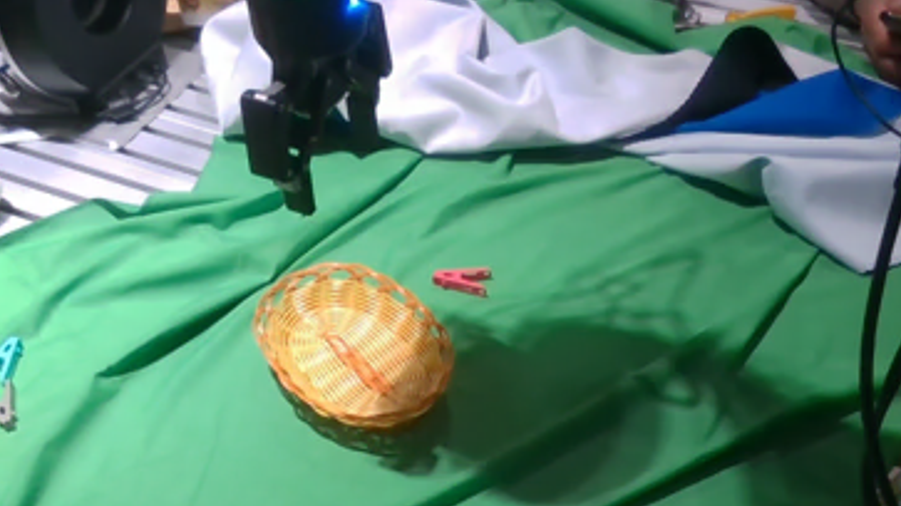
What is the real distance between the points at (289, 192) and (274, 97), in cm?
8.2
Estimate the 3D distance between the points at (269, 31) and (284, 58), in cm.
1.9
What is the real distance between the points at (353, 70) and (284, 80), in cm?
5.8
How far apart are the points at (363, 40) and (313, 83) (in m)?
0.082
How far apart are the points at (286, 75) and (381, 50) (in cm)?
10.3
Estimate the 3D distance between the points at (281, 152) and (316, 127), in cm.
3.5
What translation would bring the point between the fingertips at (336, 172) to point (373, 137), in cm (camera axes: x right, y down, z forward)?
2.5, -3.0, 1.9
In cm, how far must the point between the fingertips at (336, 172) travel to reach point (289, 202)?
5.6
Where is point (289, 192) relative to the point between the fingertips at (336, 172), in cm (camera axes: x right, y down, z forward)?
-2.6, 2.4, -4.9
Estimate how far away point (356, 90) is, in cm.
83.1
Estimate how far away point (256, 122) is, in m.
0.734
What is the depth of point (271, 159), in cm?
75.7
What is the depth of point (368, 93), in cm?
82.1
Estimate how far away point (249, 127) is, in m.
0.738
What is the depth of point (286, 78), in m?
0.741
